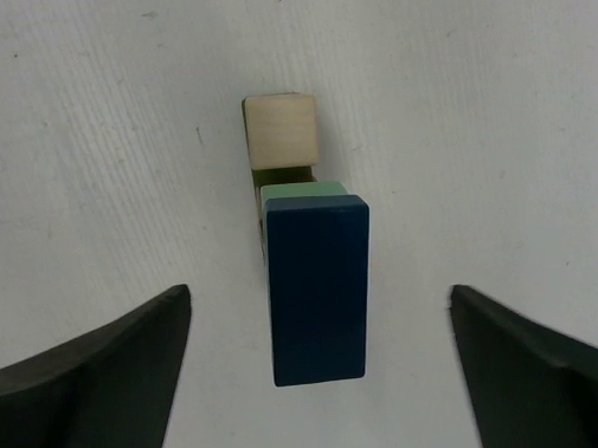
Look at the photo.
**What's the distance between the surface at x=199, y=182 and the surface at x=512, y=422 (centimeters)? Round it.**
That's roughly 20cm.

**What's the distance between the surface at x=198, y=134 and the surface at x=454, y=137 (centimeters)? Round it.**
That's roughly 14cm.

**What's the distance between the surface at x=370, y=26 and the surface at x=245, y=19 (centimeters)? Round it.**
That's roughly 6cm.

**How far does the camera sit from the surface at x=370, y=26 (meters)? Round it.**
About 0.24m.

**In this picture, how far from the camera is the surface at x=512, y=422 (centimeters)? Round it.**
Approximately 10cm.

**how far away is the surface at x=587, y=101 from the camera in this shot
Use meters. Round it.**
It's 0.26m away.

